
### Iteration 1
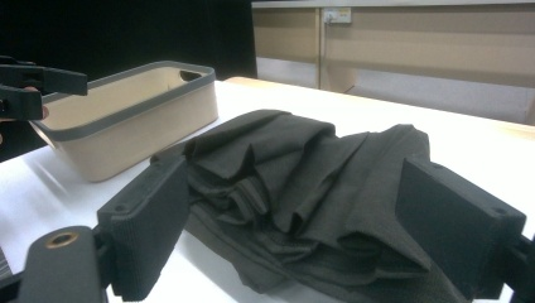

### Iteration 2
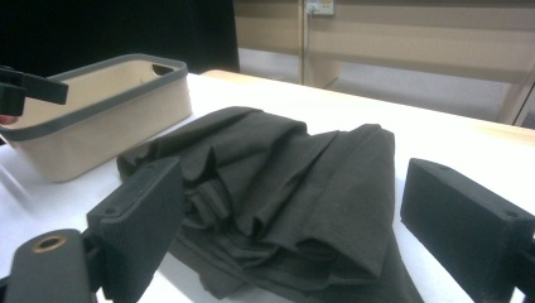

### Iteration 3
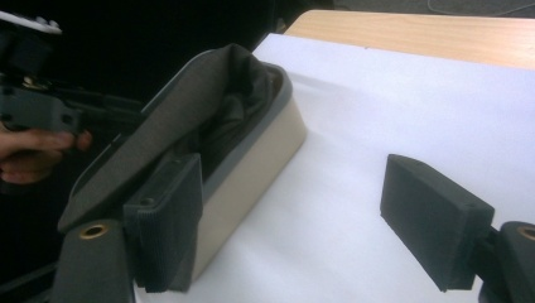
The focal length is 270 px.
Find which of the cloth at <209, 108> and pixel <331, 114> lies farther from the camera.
Pixel <331, 114>
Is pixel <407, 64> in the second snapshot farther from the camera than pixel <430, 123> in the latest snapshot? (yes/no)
Yes
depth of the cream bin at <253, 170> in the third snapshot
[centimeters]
28.8 cm
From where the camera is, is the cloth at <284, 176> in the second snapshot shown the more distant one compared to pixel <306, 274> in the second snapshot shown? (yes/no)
Yes
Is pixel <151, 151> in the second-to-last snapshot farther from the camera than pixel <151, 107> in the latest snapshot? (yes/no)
No
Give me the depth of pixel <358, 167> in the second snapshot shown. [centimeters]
23.8 cm
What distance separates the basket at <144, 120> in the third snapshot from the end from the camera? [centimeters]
39.7 cm
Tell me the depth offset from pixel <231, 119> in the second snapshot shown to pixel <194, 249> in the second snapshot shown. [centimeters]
-12.4 cm
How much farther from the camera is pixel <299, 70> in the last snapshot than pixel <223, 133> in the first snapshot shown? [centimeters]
9.7 cm
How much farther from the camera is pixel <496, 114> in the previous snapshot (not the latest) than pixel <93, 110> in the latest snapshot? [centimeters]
154.6 cm
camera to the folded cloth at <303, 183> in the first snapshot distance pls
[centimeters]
27.5 cm
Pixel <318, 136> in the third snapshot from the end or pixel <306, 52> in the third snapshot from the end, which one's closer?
Pixel <318, 136> in the third snapshot from the end
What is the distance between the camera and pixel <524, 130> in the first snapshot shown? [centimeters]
41.6 cm
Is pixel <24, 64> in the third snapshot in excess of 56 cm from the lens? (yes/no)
No
